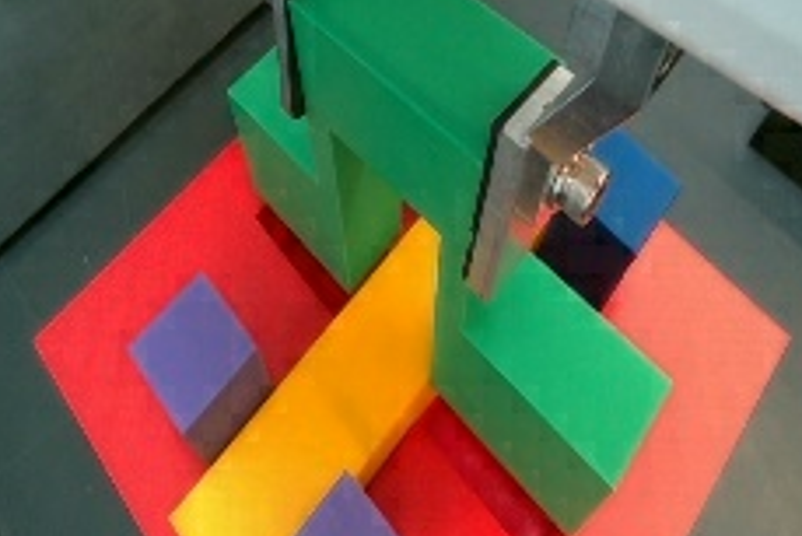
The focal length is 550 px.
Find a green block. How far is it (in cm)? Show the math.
Position in the image: (555, 390)
Edges: (474, 424), (590, 307)
Size in pixels = √((590 − 474)² + (424 − 307)²) = 165 px
Physical size ≈ 5.3 cm
Distance from the camera = focal length × physical size / size in pixels = 550 × 5.3 / 165 = 17.7 cm
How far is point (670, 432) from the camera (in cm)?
21.6
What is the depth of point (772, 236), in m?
0.307
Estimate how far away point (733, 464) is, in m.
0.264
